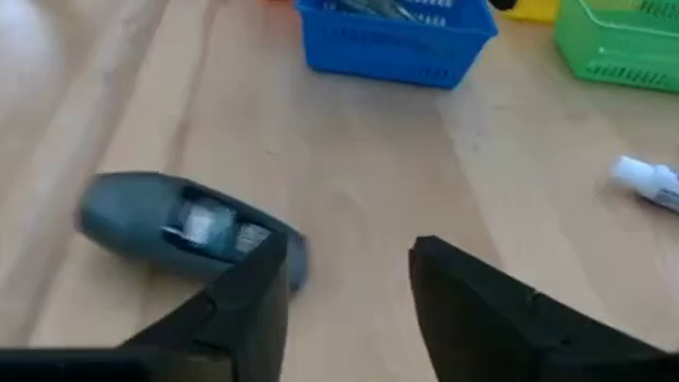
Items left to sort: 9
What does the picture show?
A gripper's two black jaws are over a light wooden surface with a dark grey rounded object, a blue basket, a green basket and a white-capped tube.
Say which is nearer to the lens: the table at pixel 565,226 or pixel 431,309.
pixel 431,309
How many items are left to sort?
9 items
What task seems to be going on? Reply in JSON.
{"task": "possibly picking up or sorting items on a table", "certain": false}
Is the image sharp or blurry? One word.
Blurry
